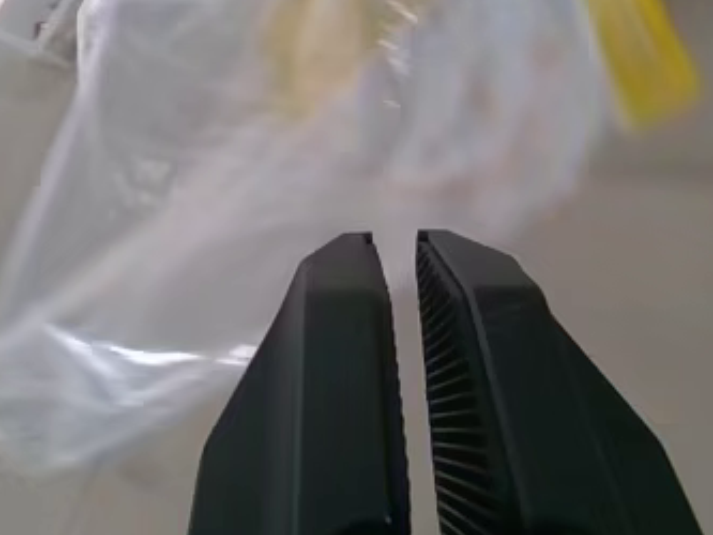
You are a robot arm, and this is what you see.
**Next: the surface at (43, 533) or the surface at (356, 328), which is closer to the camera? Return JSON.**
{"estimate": "surface at (356, 328)"}

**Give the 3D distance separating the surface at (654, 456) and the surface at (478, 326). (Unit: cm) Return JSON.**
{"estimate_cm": 1.7}

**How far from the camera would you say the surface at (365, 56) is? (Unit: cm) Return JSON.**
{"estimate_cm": 21.3}

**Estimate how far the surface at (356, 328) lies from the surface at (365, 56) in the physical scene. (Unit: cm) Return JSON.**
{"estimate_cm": 15.1}

